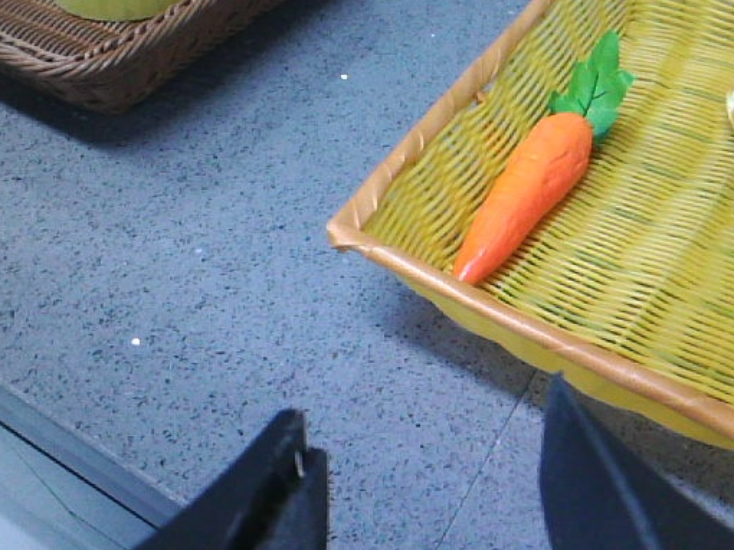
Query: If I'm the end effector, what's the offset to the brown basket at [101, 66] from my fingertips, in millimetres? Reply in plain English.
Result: 177 mm to the left, 34 mm up and 304 mm forward, relative to the hand.
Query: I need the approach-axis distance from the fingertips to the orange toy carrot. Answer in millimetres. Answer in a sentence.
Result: I'd say 281 mm.
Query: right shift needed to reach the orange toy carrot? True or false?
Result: True
